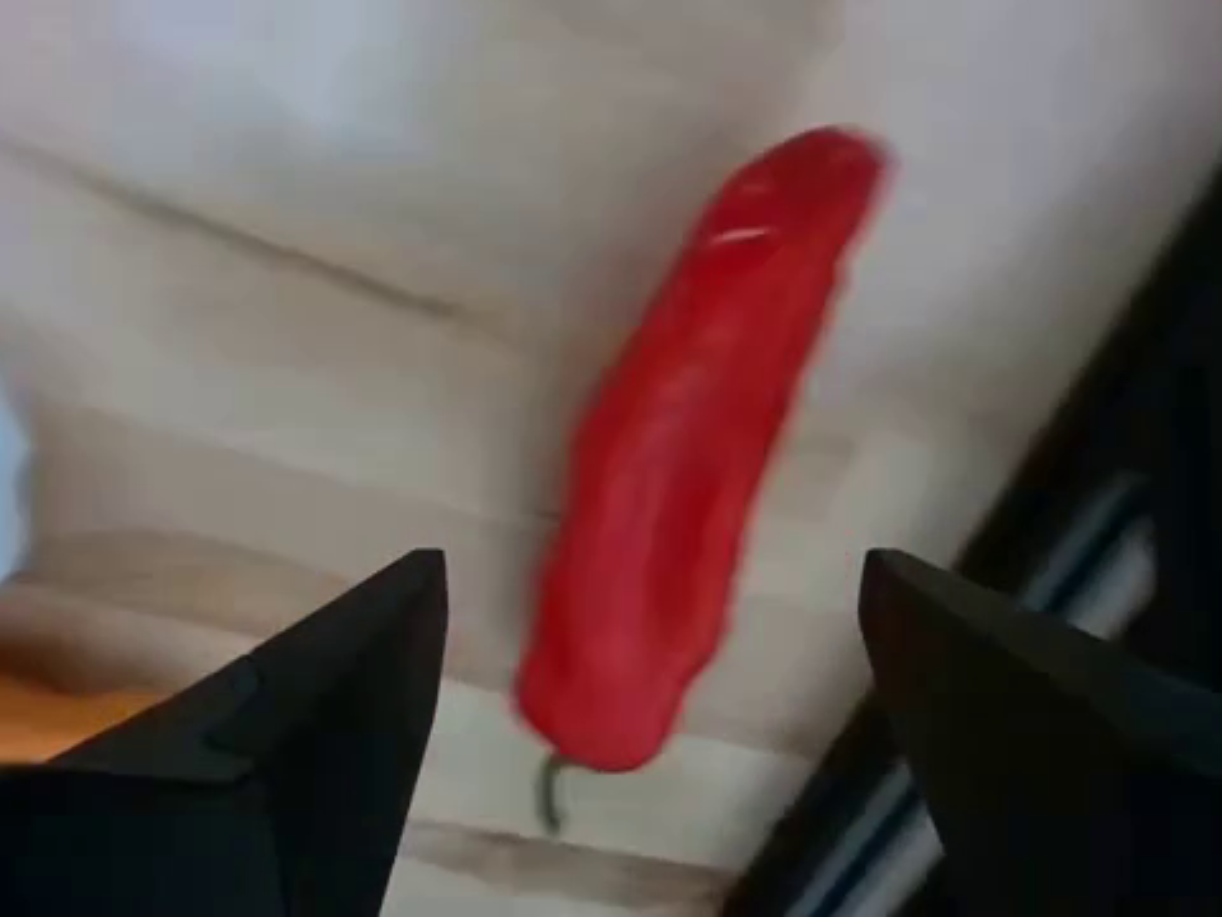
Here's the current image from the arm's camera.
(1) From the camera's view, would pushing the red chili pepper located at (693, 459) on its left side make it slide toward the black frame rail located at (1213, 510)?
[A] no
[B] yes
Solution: B
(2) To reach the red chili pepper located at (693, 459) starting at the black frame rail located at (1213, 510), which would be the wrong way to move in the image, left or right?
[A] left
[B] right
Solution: B
